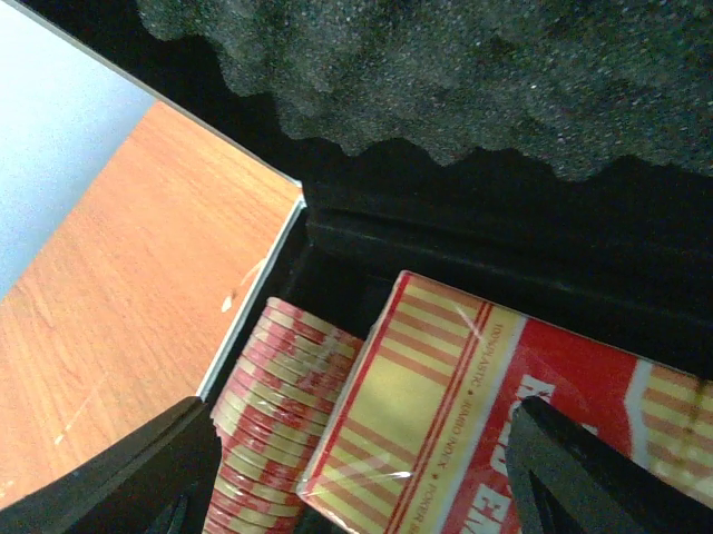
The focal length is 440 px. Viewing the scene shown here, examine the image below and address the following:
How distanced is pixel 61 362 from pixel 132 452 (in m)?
0.247

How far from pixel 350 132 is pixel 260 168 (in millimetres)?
120

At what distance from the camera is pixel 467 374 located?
0.104 meters

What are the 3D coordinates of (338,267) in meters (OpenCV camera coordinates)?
(-0.007, 0.000, 0.159)

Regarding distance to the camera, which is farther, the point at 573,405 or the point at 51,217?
the point at 51,217

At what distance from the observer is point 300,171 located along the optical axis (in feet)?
0.495

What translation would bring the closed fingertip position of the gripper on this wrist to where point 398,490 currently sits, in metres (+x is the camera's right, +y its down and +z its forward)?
(0.009, 0.018, 0.005)

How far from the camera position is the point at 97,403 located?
0.753ft

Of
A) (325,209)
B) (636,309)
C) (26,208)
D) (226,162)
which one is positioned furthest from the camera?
(26,208)

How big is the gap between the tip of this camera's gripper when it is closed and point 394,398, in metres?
0.015

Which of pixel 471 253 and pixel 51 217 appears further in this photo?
pixel 51 217

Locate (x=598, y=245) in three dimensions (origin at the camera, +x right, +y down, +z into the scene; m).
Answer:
(0.054, -0.005, 0.096)

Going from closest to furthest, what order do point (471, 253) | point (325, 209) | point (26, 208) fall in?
point (471, 253)
point (325, 209)
point (26, 208)

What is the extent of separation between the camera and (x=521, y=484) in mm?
85

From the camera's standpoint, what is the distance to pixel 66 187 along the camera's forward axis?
0.384m

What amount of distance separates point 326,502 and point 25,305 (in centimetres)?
32.1

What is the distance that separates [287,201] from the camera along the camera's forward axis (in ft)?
0.712

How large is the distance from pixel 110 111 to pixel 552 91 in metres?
0.409

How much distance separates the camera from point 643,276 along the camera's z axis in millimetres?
91

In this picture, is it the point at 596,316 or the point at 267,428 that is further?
the point at 267,428

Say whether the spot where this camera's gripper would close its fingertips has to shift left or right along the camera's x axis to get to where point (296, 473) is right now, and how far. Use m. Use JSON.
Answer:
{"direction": "left", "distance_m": 0.018}

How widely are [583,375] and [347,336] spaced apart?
0.200ft

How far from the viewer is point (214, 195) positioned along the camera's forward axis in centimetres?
25.3

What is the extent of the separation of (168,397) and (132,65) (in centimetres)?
15.3

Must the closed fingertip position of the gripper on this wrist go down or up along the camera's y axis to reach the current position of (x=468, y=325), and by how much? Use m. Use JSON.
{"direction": "up", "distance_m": 0.019}

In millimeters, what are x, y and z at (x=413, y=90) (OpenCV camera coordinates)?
(13, -39, 96)

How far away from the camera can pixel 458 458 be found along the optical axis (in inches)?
3.87
